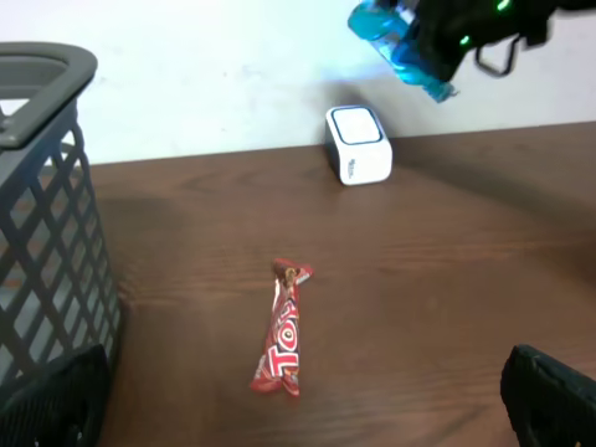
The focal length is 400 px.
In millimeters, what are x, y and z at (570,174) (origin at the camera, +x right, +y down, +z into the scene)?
(474, -85, 688)

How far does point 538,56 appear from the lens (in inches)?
29.20

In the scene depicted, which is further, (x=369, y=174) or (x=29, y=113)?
(x=369, y=174)

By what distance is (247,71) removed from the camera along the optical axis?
661 millimetres

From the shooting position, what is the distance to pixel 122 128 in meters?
0.68

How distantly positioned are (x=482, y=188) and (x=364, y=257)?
0.885ft

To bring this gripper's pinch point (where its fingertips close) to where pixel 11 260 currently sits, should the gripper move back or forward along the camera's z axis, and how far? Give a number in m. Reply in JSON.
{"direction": "forward", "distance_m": 0.113}

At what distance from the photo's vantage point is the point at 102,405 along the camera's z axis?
3.74 inches

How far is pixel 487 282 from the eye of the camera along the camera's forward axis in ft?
1.62

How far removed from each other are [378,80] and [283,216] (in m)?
0.32

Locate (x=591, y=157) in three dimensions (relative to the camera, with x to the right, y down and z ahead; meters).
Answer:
(0.546, -0.124, 0.735)

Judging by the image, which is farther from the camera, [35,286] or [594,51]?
[594,51]

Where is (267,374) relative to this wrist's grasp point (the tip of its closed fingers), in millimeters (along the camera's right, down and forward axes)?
(-29, 108, 282)

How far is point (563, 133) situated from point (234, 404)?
81.8cm

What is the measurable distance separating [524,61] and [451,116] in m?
0.16

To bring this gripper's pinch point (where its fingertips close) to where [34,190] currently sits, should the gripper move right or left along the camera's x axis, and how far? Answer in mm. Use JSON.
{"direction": "left", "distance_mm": 152}

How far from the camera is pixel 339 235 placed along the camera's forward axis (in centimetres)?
56.0

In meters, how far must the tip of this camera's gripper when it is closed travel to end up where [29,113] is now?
0.21

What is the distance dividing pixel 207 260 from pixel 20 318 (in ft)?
0.97

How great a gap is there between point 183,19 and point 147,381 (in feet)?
1.65

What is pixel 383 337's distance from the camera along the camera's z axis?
43.3 centimetres

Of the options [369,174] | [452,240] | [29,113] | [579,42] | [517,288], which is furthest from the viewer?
[579,42]

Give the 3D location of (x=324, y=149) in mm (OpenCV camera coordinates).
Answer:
(50, -136, 743)

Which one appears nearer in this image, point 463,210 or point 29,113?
point 29,113

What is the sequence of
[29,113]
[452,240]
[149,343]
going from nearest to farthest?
[29,113] < [149,343] < [452,240]

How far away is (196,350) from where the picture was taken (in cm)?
41.8

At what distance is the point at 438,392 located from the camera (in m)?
0.39
